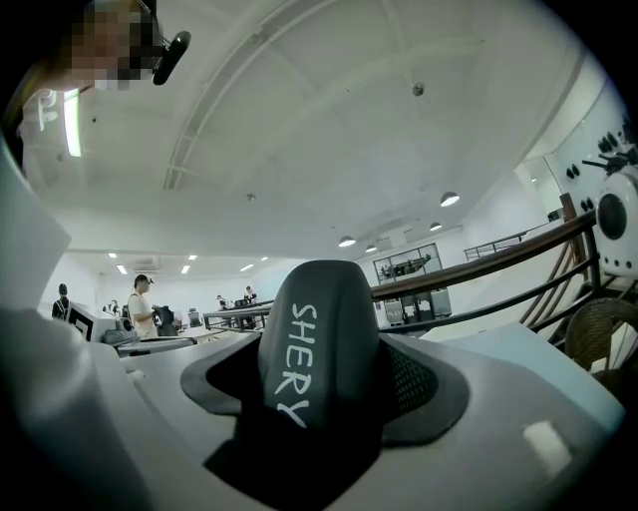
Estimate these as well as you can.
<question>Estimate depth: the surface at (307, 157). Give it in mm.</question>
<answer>2747 millimetres</answer>
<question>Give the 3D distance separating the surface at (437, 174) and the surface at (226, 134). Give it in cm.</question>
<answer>522 centimetres</answer>
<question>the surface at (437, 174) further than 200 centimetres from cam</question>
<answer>yes</answer>
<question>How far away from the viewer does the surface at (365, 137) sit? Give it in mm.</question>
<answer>2438 millimetres</answer>
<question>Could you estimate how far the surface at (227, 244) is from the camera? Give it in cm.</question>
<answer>314 centimetres</answer>
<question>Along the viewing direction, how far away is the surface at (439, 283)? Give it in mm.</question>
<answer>563 millimetres</answer>
